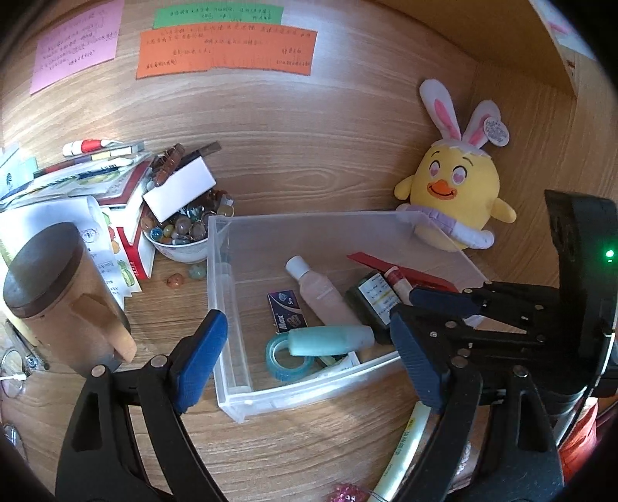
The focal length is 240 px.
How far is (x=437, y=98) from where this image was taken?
0.274 m

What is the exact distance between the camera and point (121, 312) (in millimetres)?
164

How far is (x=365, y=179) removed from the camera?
1.219 ft

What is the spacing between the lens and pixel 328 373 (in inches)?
6.23

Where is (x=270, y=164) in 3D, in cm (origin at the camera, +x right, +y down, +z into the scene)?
(-5.1, -11.4, 30.0)

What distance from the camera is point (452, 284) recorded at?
8.10 inches

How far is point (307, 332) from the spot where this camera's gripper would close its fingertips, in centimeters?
5.2

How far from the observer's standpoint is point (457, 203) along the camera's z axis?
0.283 meters

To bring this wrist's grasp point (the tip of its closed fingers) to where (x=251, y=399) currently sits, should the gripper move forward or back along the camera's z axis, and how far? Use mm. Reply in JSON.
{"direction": "back", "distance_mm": 32}

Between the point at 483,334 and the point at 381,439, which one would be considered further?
the point at 381,439

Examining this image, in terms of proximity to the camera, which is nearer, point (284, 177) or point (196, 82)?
point (196, 82)

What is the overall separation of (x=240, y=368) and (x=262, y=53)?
0.324m

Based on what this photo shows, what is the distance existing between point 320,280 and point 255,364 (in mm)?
105

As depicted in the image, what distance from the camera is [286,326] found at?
0.204 m

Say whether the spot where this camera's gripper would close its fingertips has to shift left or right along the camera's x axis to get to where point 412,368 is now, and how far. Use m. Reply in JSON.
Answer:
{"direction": "right", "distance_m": 0.043}

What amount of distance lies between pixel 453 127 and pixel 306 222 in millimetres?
296

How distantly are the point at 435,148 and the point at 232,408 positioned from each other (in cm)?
40.3

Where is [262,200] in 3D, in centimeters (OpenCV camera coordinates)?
(-6.7, -7.1, 32.8)

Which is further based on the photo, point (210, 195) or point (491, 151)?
point (491, 151)

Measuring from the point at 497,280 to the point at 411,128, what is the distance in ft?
0.988

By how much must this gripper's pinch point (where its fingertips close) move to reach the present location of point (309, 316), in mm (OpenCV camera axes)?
(1, 31, 101)

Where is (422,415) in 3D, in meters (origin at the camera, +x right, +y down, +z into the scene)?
(0.094, 0.137, 0.146)

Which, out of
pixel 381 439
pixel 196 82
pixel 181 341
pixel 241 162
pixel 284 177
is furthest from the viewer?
pixel 284 177

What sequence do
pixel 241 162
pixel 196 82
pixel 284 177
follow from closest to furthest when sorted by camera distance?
pixel 196 82 < pixel 241 162 < pixel 284 177

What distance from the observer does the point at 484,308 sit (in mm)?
139

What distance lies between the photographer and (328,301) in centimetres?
22.8

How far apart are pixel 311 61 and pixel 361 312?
0.291m
